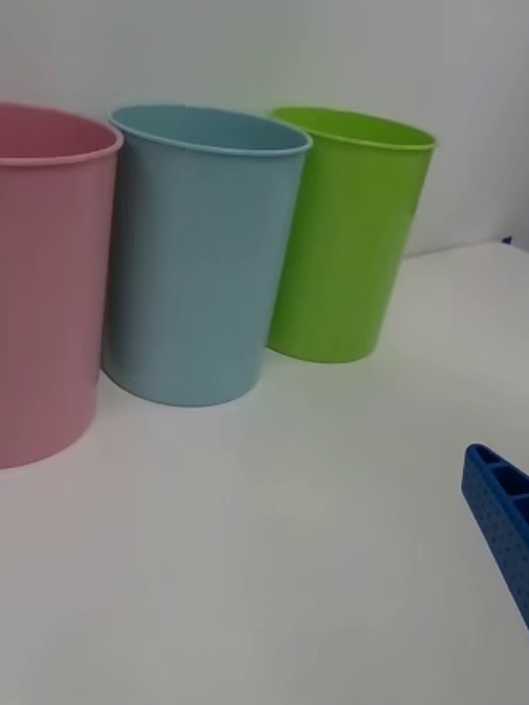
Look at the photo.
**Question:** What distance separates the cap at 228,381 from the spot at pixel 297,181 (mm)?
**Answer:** I don't see the cap anywhere in the frame.

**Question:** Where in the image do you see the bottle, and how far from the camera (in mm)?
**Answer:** I don't see a bottle.

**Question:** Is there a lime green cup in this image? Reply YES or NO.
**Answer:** YES.

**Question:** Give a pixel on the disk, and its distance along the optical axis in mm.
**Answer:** The camera can't see the disk from here.

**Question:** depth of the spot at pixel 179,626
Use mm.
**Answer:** The z-distance from the camera to the spot at pixel 179,626 is 362 millimeters.

